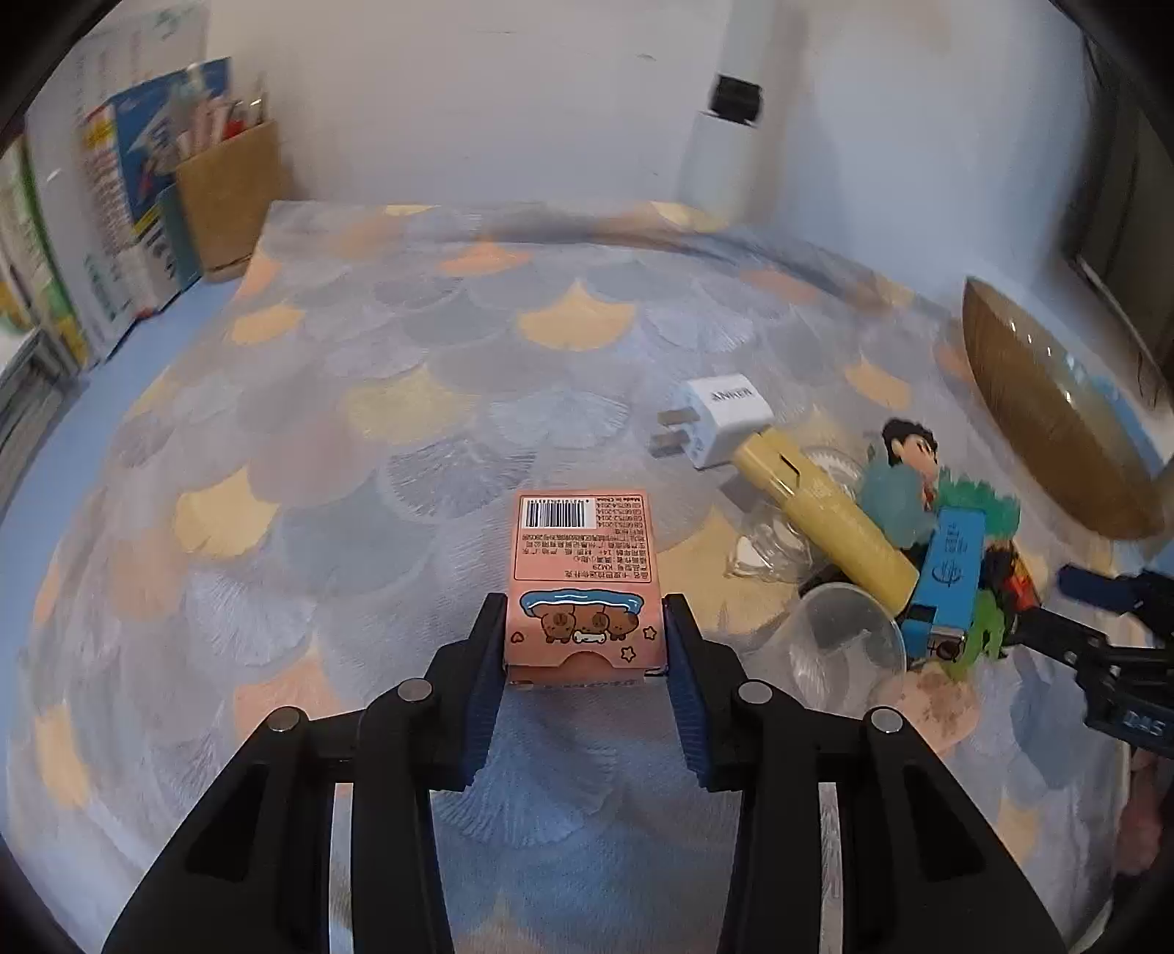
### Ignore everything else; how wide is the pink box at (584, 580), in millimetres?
Around 39 mm, I'd say.

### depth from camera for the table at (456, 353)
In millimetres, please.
198 mm, roughly.

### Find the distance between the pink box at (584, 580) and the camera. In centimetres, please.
The pink box at (584, 580) sits about 11 cm away.

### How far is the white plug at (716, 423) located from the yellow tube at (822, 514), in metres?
Best guess: 0.05 m.

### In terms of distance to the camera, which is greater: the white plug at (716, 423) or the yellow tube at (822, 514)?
That would be the white plug.

